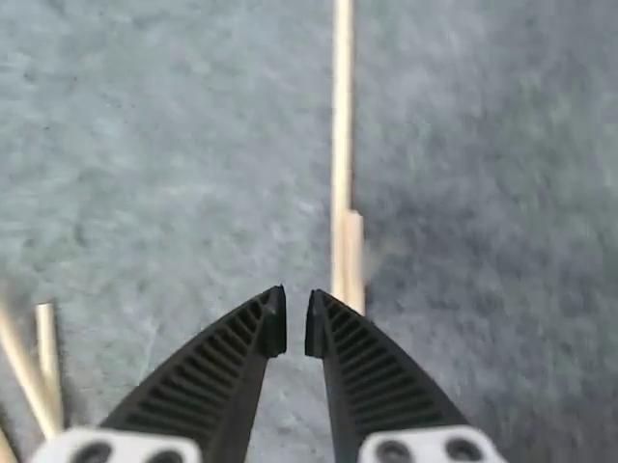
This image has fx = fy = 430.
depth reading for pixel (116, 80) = 7.2 inches
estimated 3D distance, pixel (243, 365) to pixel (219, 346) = 0.3 inches
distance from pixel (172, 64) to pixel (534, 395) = 7.2 inches
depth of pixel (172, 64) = 7.1 inches
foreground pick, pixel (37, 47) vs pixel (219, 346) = pixel (219, 346)
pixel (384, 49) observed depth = 6.5 inches
